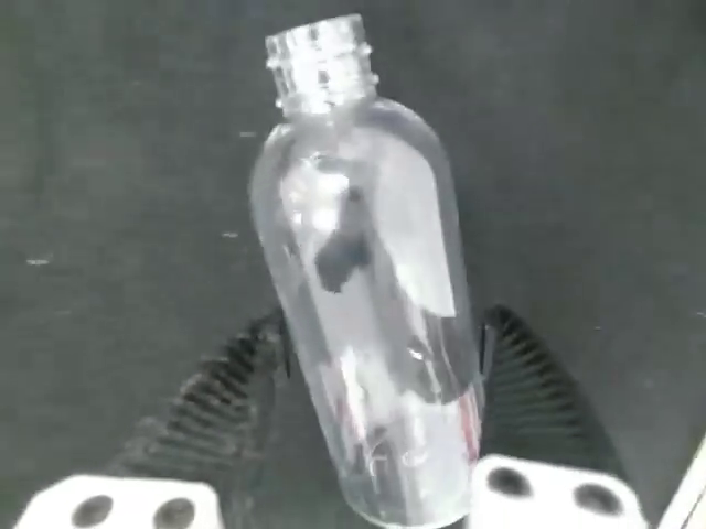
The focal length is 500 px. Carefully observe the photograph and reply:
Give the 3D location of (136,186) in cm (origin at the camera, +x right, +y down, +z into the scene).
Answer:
(-5.1, -1.8, 12.3)

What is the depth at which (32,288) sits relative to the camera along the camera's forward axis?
12.9 cm

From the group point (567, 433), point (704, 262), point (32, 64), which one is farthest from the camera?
point (704, 262)

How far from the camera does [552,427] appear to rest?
0.088 m

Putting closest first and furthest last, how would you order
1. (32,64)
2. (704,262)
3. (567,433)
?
1. (567,433)
2. (32,64)
3. (704,262)

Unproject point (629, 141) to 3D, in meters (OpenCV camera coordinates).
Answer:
(0.074, -0.031, 0.132)

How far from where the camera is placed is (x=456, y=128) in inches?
4.98

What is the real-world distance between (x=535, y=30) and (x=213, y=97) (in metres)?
0.078

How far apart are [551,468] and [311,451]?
97 millimetres

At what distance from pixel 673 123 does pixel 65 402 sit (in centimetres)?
18.2

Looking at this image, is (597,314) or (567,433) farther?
(597,314)

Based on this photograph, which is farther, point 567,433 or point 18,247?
point 18,247

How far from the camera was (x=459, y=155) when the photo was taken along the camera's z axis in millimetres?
129

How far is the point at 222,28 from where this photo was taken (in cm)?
11.3

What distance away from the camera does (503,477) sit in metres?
0.078

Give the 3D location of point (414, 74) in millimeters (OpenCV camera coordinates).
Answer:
(16, -45, 121)

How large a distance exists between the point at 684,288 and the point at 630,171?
4.2cm

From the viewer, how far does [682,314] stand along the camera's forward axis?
0.152 meters

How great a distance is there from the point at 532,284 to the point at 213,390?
9.3 centimetres

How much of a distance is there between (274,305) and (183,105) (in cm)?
5.6

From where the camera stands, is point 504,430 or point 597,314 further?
point 597,314

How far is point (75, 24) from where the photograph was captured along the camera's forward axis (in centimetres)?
11.0

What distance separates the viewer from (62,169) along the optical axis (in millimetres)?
120
